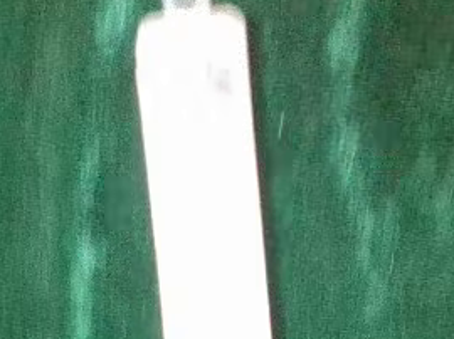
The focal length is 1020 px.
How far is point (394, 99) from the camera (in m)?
0.350
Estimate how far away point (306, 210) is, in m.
0.357
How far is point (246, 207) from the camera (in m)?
0.352
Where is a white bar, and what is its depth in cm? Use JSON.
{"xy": [207, 197], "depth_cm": 35.2}
